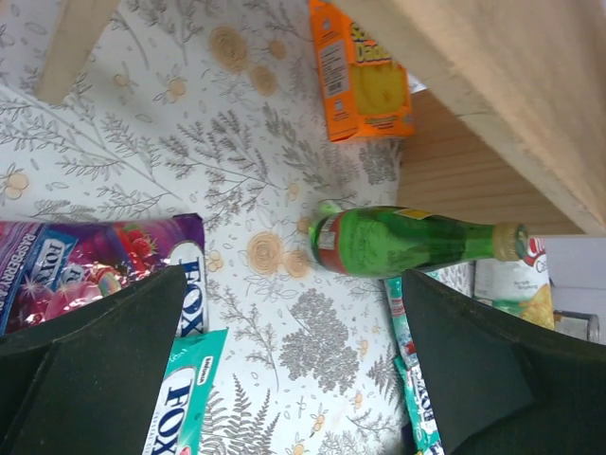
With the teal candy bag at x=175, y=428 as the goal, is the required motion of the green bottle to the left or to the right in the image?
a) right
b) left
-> b
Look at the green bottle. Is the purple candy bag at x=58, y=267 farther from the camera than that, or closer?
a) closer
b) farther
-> a
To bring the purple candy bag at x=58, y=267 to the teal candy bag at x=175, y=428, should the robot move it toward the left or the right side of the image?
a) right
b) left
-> a
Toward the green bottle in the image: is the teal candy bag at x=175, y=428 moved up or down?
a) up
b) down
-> a
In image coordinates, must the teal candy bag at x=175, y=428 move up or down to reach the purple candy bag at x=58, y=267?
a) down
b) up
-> b
